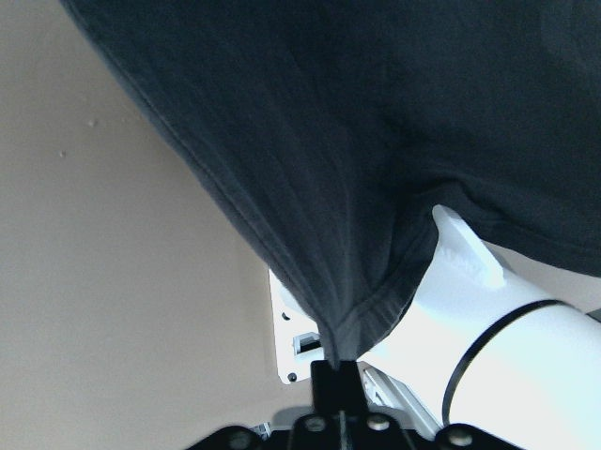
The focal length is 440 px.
Who is nearer to the camera, point (570, 368) or point (134, 317)?
=> Point (570, 368)
Would point (312, 173) be more than 10 cm from the camera in this shot?
=> Yes
what depth is point (141, 272) at
Report lengths in centimeters.
=> 35.4 cm
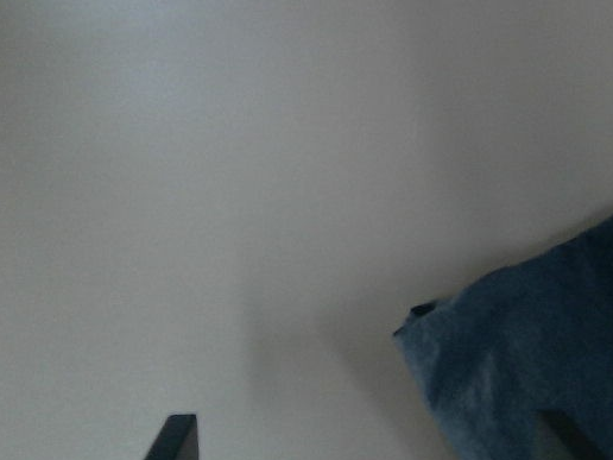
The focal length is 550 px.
Would point (234, 383) be more than 50 cm from the camera in this shot?
=> No
what depth is point (143, 435) at
Report lengths in centimeters.
=> 19.1 cm
